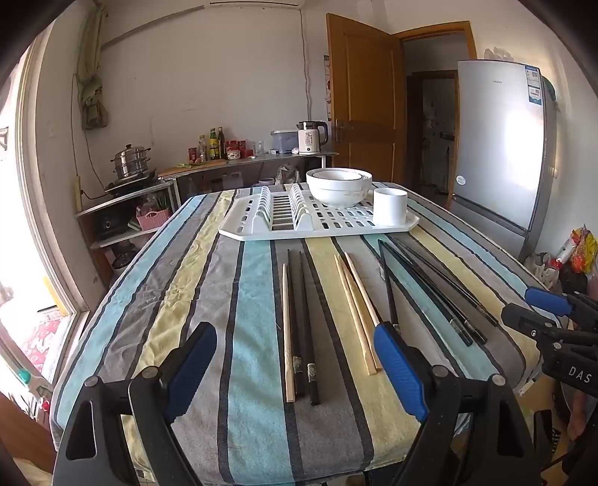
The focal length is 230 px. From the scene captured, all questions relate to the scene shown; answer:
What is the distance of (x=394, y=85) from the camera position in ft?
4.677

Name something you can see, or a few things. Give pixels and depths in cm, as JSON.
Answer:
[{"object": "striped cloth", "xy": [247, 299], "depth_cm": 26.5}]

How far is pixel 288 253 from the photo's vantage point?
13.72 inches

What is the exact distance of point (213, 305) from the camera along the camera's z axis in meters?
0.255

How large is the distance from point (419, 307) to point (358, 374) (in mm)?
119

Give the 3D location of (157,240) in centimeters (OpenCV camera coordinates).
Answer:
(-29.9, -4.6, 42.9)

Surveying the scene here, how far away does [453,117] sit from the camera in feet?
8.005

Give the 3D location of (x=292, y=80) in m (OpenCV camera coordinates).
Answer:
(-0.037, -1.512, 1.482)

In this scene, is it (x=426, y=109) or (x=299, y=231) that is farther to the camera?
(x=426, y=109)

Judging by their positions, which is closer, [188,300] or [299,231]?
[188,300]

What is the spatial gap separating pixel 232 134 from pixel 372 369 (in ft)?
6.047

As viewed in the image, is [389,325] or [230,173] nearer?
[389,325]

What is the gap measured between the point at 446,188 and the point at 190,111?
3895 mm

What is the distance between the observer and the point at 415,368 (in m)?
0.071

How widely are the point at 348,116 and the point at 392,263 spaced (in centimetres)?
160.8

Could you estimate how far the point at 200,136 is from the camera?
1463 mm

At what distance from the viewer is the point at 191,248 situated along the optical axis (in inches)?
15.12

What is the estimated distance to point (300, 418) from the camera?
142mm
